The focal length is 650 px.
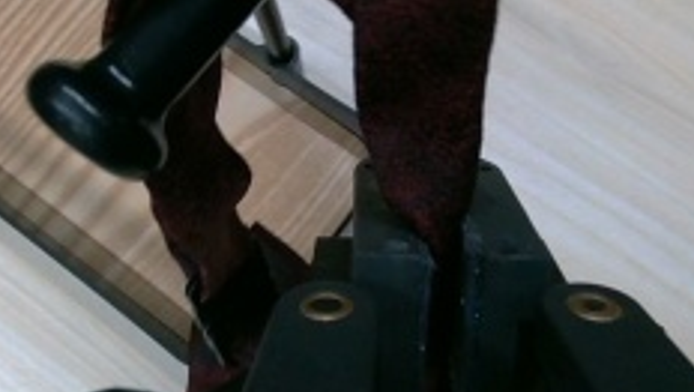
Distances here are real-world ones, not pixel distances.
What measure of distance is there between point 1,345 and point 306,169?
127mm

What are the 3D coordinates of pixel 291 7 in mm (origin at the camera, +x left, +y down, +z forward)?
(22, -77, 263)

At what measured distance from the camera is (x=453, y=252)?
0.09 meters

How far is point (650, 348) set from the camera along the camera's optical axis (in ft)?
0.21

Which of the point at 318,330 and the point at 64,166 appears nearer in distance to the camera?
the point at 318,330

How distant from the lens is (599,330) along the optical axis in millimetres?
68

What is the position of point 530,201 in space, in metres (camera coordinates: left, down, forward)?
(-0.071, 0.002, 0.248)

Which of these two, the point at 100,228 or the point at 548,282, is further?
the point at 100,228

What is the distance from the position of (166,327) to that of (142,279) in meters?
0.02

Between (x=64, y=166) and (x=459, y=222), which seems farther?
(x=64, y=166)

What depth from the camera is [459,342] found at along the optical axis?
3.32 inches

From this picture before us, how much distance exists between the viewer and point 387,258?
8.1 centimetres

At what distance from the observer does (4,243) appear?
0.25 meters

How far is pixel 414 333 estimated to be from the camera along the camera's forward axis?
0.273 ft

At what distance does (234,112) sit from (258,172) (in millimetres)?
25

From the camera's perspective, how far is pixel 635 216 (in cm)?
24.6

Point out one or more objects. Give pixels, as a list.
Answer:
- knobbed peg [157,55]

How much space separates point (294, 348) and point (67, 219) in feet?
0.65
